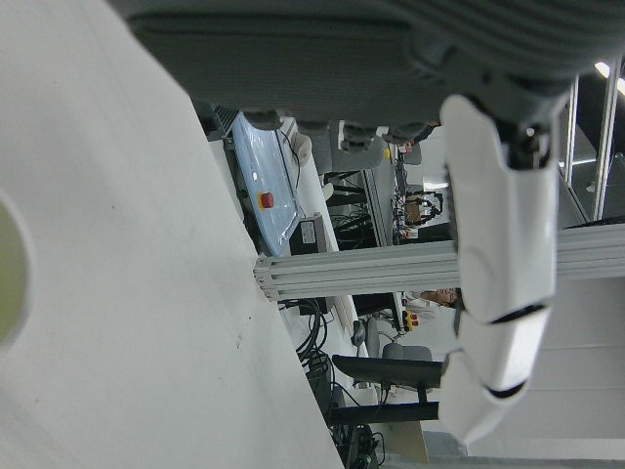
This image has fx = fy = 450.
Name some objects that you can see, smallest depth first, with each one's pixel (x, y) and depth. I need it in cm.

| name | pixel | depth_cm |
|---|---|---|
| aluminum profile beam | [598, 251] | 52.8 |
| red emergency stop button | [266, 199] | 77.5 |
| black monitor | [422, 374] | 96.1 |

